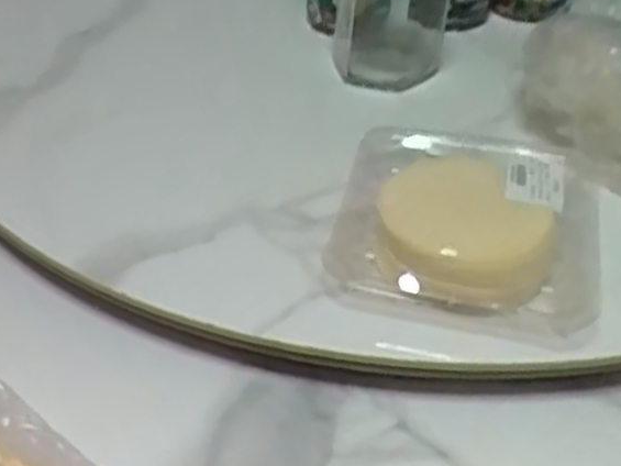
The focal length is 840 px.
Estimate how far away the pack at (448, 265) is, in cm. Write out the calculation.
Endpoints: (327, 242), (601, 293)
Actual size ≈ 14.7 cm
Apparent size = √((601 - 327)² + (293 - 242)²) = 279 px
Depth = focal length · actual size / apparent size = 840 · 14.7 / 279 = 44.3 cm
